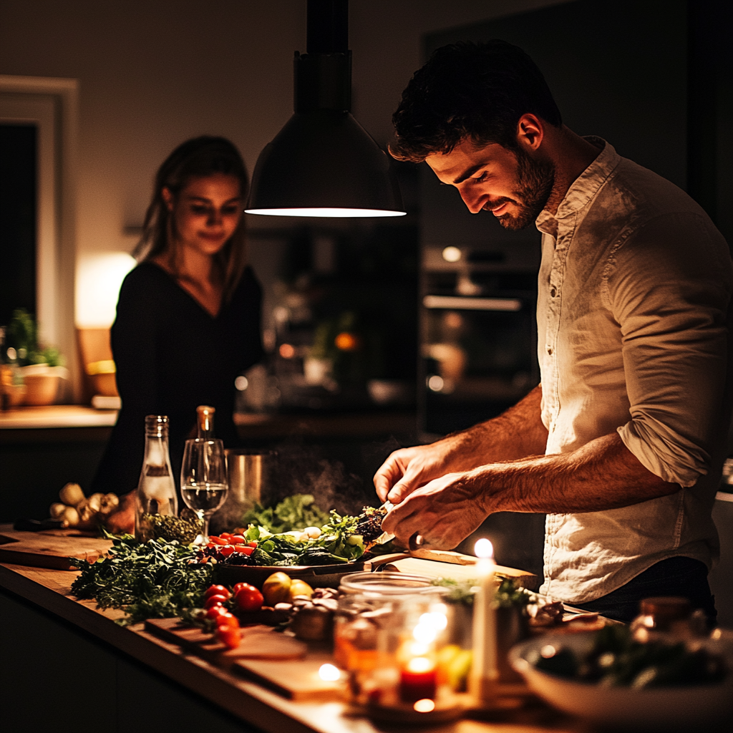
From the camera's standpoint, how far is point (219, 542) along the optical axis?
198 centimetres

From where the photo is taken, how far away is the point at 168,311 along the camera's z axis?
3088mm

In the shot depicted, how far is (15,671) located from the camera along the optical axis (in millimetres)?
2031

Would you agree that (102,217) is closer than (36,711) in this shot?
No

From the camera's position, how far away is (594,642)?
1.19 metres

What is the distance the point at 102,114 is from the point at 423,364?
1752 mm

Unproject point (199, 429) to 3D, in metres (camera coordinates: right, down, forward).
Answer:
(-0.36, 0.14, 2.29)

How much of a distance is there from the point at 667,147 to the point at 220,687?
225 cm

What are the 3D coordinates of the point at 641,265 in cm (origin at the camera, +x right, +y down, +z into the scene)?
(45, -17, 174)

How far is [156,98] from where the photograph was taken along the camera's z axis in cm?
464

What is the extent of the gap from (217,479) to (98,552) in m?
0.29

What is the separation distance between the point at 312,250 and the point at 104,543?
3572 mm

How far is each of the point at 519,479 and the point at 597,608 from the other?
0.32m

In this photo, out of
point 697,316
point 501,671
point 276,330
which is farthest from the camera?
point 276,330

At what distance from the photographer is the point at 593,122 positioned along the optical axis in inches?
130

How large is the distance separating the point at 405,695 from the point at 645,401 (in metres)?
0.70

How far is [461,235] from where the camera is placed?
3.99 meters

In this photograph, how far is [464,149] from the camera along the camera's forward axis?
1.89 meters

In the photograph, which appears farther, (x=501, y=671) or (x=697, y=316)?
(x=697, y=316)

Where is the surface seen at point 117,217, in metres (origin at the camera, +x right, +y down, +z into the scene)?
(-1.07, -0.64, 4.57)

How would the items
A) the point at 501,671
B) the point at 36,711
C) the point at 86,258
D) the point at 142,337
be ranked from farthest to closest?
1. the point at 86,258
2. the point at 142,337
3. the point at 36,711
4. the point at 501,671

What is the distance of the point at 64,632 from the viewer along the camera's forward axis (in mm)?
1820

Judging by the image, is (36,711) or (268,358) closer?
(36,711)
